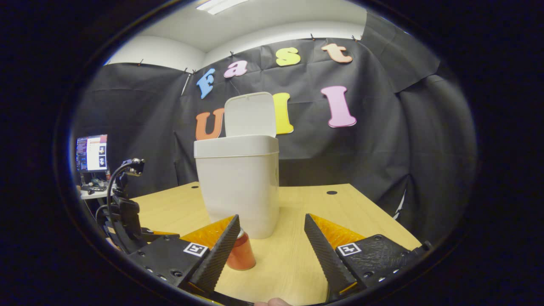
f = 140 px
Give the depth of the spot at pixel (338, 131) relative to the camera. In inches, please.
27.0

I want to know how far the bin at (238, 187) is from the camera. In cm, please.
29.2

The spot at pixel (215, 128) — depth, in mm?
961

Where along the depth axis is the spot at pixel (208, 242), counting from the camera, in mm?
78

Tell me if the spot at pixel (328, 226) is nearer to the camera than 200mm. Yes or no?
yes

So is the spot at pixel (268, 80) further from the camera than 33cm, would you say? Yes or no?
yes

